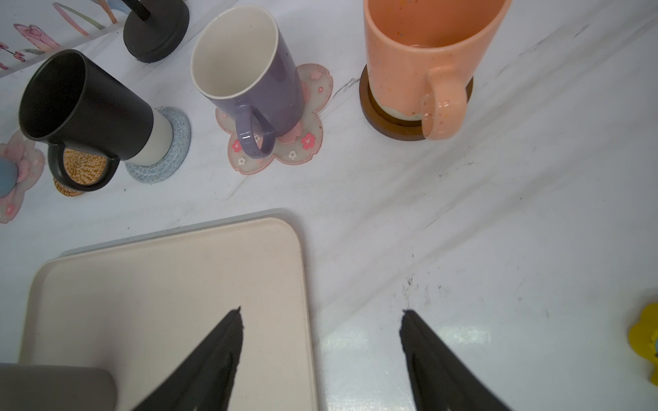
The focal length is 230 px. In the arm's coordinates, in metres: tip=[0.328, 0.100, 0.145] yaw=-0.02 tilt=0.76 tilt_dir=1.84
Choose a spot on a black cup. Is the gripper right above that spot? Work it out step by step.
Black cup: pixel (81, 112)
Going straight down, the gripper lands at: (353, 286)
Offset right in the image ~ -0.228 m
Offset up in the image ~ 0.144 m
Image right, in the arm's axes = (cos(yaw), sin(yaw)) = (cos(-0.02), sin(-0.02)) = (1.000, -0.020)
Image up, in the arm's axes = (-sin(yaw), cos(yaw)) = (0.020, 1.000)
Move = offset right * image right + offset up * image up = -0.228 * (1.000, -0.020) + 0.144 * (0.020, 1.000) = (-0.225, 0.149) m
Goal = tip + move = (0.328, 0.100) + (-0.225, 0.149) = (0.103, 0.249) m
Distance to move = sqrt((-0.225)**2 + 0.149**2) = 0.270 m
Lined up (within 0.02 m)? 0.270 >= 0.02, so no
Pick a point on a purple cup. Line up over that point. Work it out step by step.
Purple cup: pixel (241, 49)
Going straight down, the gripper lands at: (353, 286)
Offset right in the image ~ -0.097 m
Offset up in the image ~ 0.215 m
Image right, in the arm's axes = (cos(yaw), sin(yaw)) = (cos(-0.02), sin(-0.02)) = (1.000, -0.020)
Image up, in the arm's axes = (-sin(yaw), cos(yaw)) = (0.020, 1.000)
Move = offset right * image right + offset up * image up = -0.097 * (1.000, -0.020) + 0.215 * (0.020, 1.000) = (-0.093, 0.217) m
Goal = tip + move = (0.328, 0.100) + (-0.093, 0.217) = (0.235, 0.317) m
Distance to move = sqrt((-0.093)**2 + 0.217**2) = 0.236 m
Lined up before the move (within 0.02 m)? 0.236 >= 0.02, so no
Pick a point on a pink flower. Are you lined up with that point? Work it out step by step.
Pink flower: pixel (309, 139)
Going straight down, the gripper lands at: (353, 286)
Offset right in the image ~ -0.044 m
Offset up in the image ~ 0.147 m
Image right, in the arm's axes = (cos(yaw), sin(yaw)) = (cos(-0.02), sin(-0.02)) = (1.000, -0.020)
Image up, in the arm's axes = (-sin(yaw), cos(yaw)) = (0.020, 1.000)
Move = offset right * image right + offset up * image up = -0.044 * (1.000, -0.020) + 0.147 * (0.020, 1.000) = (-0.041, 0.148) m
Goal = tip + move = (0.328, 0.100) + (-0.041, 0.148) = (0.287, 0.248) m
Distance to move = sqrt((-0.041)**2 + 0.148**2) = 0.154 m
Lined up (within 0.02 m)? 0.154 >= 0.02, so no
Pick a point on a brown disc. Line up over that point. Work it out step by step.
Brown disc: pixel (398, 129)
Going straight down, the gripper lands at: (353, 286)
Offset right in the image ~ 0.051 m
Offset up in the image ~ 0.141 m
Image right, in the arm's axes = (cos(yaw), sin(yaw)) = (cos(-0.02), sin(-0.02)) = (1.000, -0.020)
Image up, in the arm's axes = (-sin(yaw), cos(yaw)) = (0.020, 1.000)
Move = offset right * image right + offset up * image up = 0.051 * (1.000, -0.020) + 0.141 * (0.020, 1.000) = (0.054, 0.140) m
Goal = tip + move = (0.328, 0.100) + (0.054, 0.140) = (0.382, 0.240) m
Distance to move = sqrt(0.054**2 + 0.140**2) = 0.150 m
Lined up before the move (within 0.02 m)? 0.150 >= 0.02, so no
